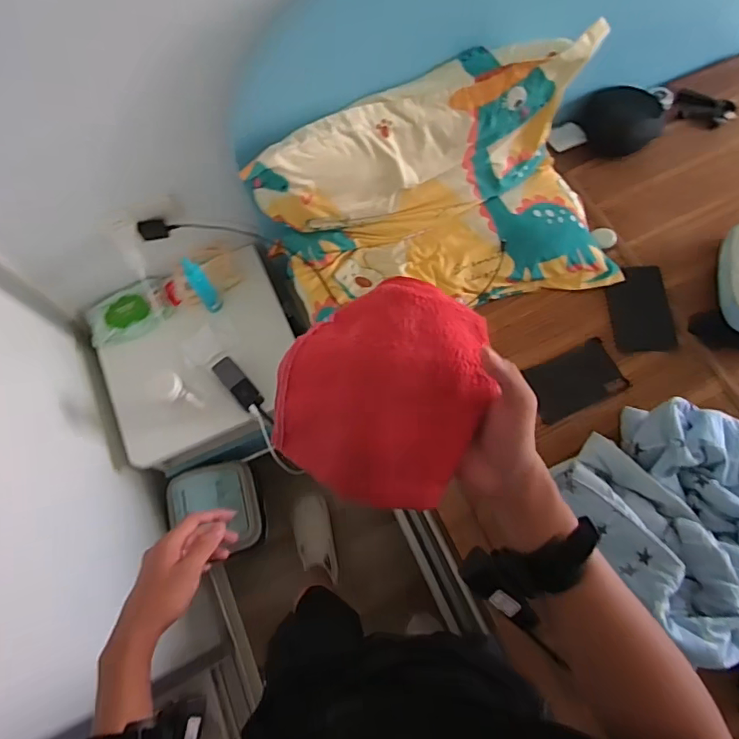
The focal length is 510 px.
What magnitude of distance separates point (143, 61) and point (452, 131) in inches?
26.60

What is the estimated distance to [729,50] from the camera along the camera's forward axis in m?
1.373

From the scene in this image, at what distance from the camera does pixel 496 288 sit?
1.172 m

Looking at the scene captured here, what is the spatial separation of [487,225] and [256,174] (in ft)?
1.776

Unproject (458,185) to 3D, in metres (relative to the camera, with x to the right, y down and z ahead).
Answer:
(0.202, -0.418, 1.145)

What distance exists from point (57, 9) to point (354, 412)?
3.549 ft

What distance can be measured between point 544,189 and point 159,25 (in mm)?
910

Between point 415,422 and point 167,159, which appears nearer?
point 415,422

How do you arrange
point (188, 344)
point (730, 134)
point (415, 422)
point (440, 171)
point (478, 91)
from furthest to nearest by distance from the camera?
point (730, 134) > point (188, 344) > point (440, 171) > point (478, 91) > point (415, 422)

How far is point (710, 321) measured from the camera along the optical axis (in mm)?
1100

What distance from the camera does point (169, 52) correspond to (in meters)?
1.084

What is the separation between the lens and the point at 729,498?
839 mm

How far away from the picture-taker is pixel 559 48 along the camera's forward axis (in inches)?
37.89

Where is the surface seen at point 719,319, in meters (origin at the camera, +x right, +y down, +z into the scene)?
(0.756, -0.108, 1.090)

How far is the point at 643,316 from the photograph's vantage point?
1.171 metres

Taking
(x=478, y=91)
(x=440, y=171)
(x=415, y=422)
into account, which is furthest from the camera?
(x=440, y=171)

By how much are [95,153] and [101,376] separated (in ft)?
1.711

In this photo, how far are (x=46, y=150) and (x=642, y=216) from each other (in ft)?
4.461

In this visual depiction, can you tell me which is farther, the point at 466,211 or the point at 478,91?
the point at 466,211

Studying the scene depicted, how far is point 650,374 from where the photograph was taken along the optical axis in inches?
43.02

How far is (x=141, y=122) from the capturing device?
1139mm

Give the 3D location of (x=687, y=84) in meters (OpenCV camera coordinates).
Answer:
(0.919, -0.826, 1.462)
